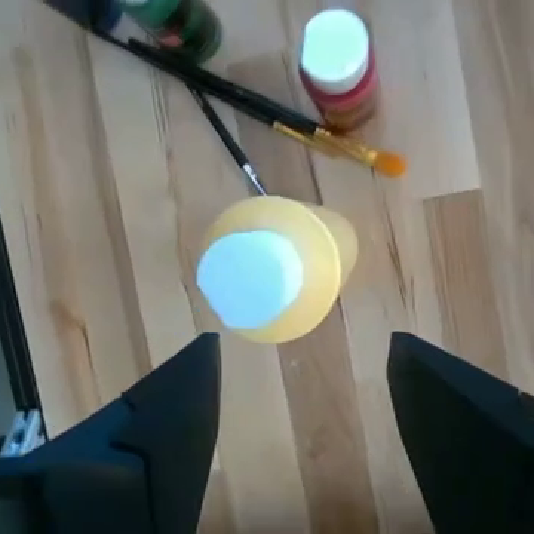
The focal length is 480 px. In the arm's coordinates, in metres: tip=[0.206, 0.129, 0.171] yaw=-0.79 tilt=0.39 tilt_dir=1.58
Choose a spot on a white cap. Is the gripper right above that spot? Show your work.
White cap: at (272, 275)
Where the gripper would land: (374, 273)
Gap right in the image ~ -0.016 m
Gap up in the image ~ 0.014 m
Image right, in the arm's axes = (cos(yaw), sin(yaw)) = (cos(-0.79), sin(-0.79)) = (0.704, -0.710)
Image up, in the arm's axes = (-sin(yaw), cos(yaw)) = (0.710, 0.704)
Move = gap right * image right + gap up * image up = -0.016 * (0.704, -0.710) + 0.014 * (0.710, 0.704) = (-0.001, 0.021) m
New position = tip + move = (0.206, 0.129) + (-0.001, 0.021) = (0.205, 0.150) m
Length of the move = sqrt((-0.001)**2 + 0.021**2) = 0.021 m
Lined up (within 0.02 m)? 0.021 >= 0.02, so no
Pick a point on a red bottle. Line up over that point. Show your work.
Red bottle: at (338, 67)
Where the gripper would land: (374, 273)
Gap right in the image ~ -0.008 m
Gap up in the image ~ 0.088 m
Image right, in the arm's axes = (cos(yaw), sin(yaw)) = (cos(-0.79), sin(-0.79)) = (0.704, -0.710)
Image up, in the arm's axes = (-sin(yaw), cos(yaw)) = (0.710, 0.704)
Move = gap right * image right + gap up * image up = -0.008 * (0.704, -0.710) + 0.088 * (0.710, 0.704) = (0.057, 0.068) m
New position = tip + move = (0.206, 0.129) + (0.057, 0.068) = (0.263, 0.197) m
Length of the move = sqrt(0.057**2 + 0.068**2) = 0.089 m
Lined up before the move (within 0.02 m)? 0.089 >= 0.02, so no
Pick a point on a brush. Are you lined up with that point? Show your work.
Brush: at (272, 111)
Where the gripper would land: (374, 273)
Gap right in the image ~ -0.061 m
Gap up in the image ~ 0.096 m
Image right, in the arm's axes = (cos(yaw), sin(yaw)) = (cos(-0.79), sin(-0.79)) = (0.704, -0.710)
Image up, in the arm's axes = (-sin(yaw), cos(yaw)) = (0.710, 0.704)
Move = gap right * image right + gap up * image up = -0.061 * (0.704, -0.710) + 0.096 * (0.710, 0.704) = (0.025, 0.111) m
New position = tip + move = (0.206, 0.129) + (0.025, 0.111) = (0.231, 0.240) m
Length of the move = sqrt(0.025**2 + 0.111**2) = 0.114 m
Lined up (within 0.02 m)? 0.114 >= 0.02, so no
